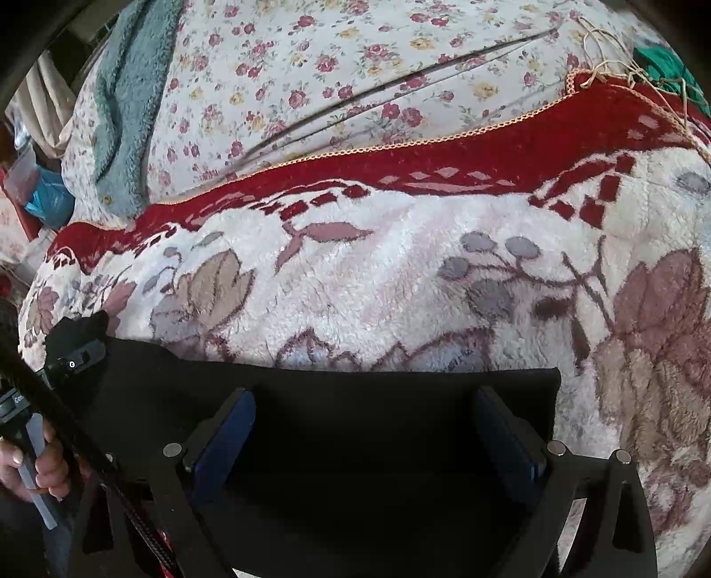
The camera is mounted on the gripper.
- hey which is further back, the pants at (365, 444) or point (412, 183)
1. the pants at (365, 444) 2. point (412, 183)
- 2
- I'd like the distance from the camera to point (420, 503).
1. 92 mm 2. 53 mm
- 1
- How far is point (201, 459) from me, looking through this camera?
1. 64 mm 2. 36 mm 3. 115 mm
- 1
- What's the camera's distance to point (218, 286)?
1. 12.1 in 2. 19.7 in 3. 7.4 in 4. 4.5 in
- 3
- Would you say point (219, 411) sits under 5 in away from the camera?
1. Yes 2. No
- 1
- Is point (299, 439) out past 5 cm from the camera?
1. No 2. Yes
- 2
